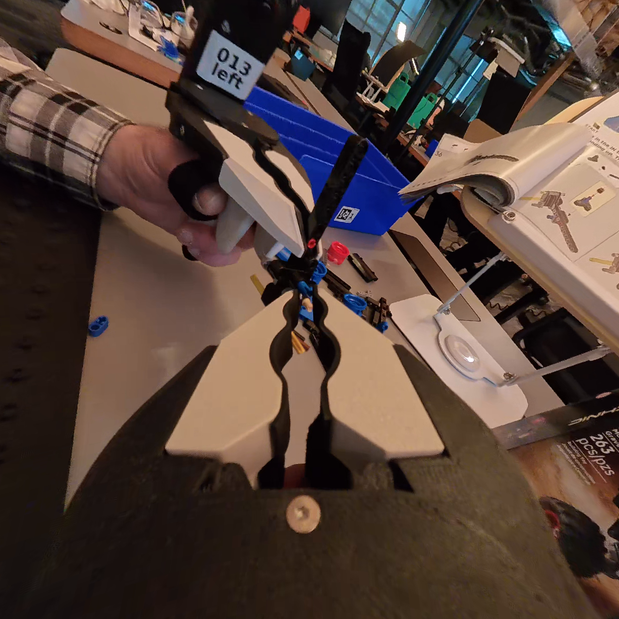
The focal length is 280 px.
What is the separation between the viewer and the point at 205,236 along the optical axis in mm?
217

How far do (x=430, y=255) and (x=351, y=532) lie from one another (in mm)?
695

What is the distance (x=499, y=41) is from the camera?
1730 mm

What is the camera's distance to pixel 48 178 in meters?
0.239

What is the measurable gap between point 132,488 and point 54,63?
0.636m

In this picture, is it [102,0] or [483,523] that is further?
[102,0]

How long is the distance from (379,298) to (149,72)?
1.920 ft

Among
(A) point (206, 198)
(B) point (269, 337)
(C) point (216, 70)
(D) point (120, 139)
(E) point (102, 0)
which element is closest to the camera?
(B) point (269, 337)

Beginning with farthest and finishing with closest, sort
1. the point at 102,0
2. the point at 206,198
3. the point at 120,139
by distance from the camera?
the point at 102,0 > the point at 120,139 > the point at 206,198

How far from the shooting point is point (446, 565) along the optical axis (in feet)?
0.141

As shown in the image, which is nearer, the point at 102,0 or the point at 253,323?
the point at 253,323

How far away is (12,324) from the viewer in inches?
6.66

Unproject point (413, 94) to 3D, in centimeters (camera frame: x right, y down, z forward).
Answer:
(33.8, -69.8, 95.4)

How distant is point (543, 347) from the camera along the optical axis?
4.033 feet

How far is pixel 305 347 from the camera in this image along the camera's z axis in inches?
11.58

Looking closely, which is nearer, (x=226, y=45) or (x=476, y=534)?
(x=476, y=534)

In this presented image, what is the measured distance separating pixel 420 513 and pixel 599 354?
38.6cm

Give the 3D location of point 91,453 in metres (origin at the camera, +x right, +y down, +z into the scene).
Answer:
(-0.129, 0.085, 0.163)

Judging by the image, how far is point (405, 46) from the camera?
2.654 m

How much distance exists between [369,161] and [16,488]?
68.6 cm

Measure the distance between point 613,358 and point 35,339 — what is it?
156.3cm

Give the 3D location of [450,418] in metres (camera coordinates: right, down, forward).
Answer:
(0.035, 0.027, 0.071)

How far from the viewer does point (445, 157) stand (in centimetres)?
41.7
